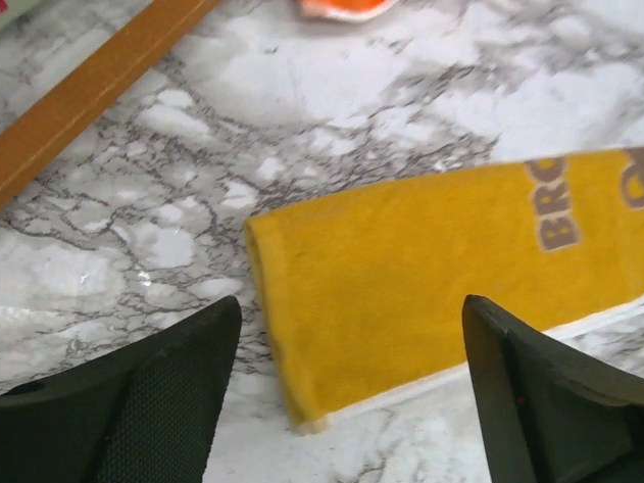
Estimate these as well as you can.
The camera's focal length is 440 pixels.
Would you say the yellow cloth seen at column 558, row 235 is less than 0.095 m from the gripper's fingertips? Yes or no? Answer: no
